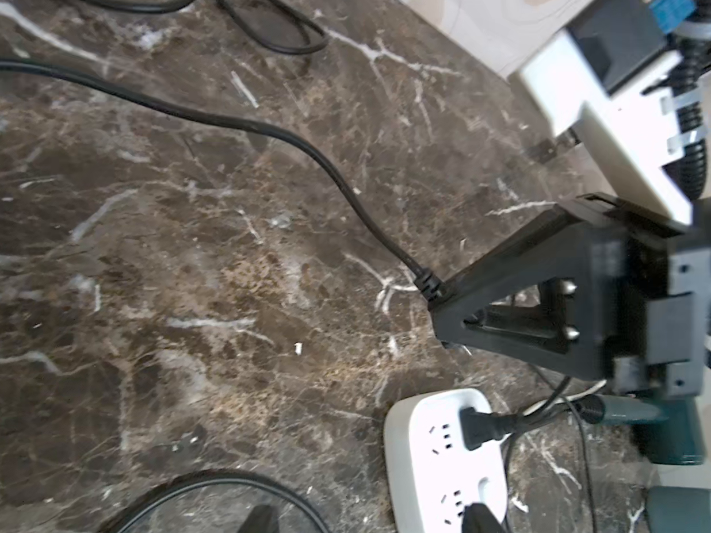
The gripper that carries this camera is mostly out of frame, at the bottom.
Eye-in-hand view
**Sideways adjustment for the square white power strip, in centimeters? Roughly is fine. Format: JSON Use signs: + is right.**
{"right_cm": 5}

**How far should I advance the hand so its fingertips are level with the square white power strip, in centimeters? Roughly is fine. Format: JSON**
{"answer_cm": 12}

